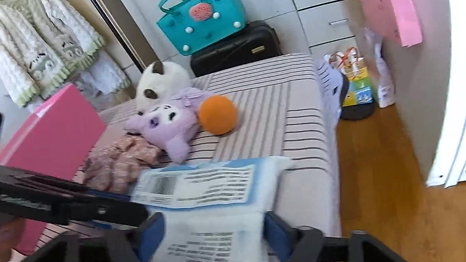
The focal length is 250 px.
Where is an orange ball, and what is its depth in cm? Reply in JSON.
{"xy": [218, 113], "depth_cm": 24.2}
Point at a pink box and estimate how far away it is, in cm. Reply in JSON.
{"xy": [54, 140], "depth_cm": 33.8}
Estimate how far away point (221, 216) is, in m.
0.149
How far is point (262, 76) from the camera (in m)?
0.312
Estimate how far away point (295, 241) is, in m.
0.095
